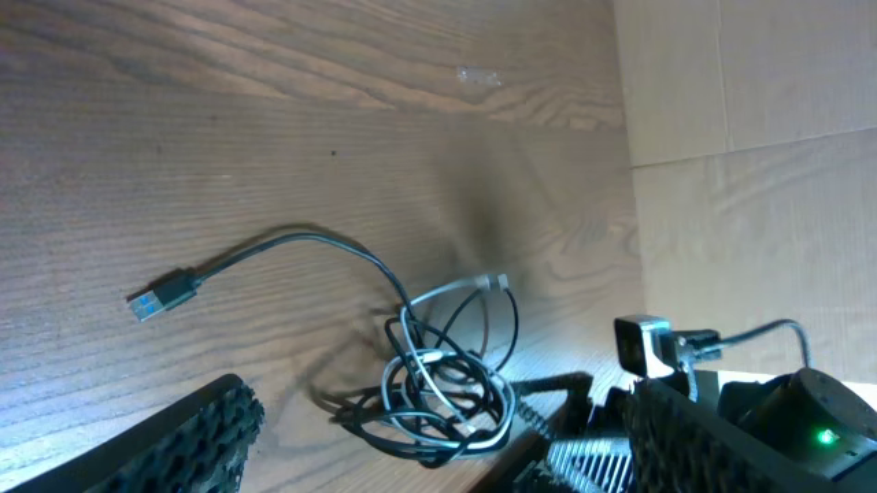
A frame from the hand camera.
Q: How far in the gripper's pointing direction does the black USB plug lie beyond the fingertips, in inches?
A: 5.4
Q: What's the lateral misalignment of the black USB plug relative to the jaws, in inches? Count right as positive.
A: -5.9
